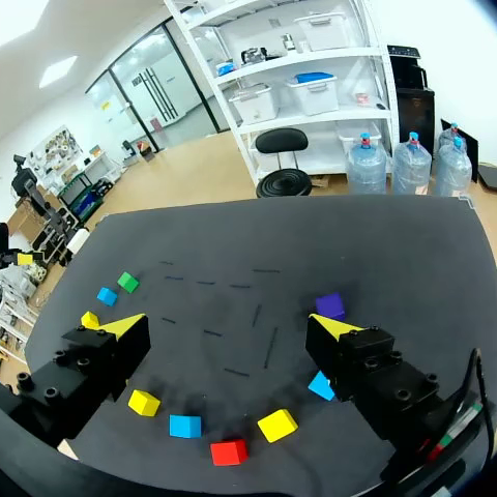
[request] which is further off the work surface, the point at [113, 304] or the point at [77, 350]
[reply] The point at [77, 350]
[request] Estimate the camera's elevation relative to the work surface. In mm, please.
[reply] 273 millimeters
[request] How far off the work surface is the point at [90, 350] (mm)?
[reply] 228 millimeters
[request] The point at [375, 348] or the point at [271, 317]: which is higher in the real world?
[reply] The point at [375, 348]
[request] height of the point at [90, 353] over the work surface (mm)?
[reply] 227 millimeters
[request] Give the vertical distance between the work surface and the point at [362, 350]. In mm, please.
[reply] 191 millimeters
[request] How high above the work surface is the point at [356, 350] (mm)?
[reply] 192 millimeters
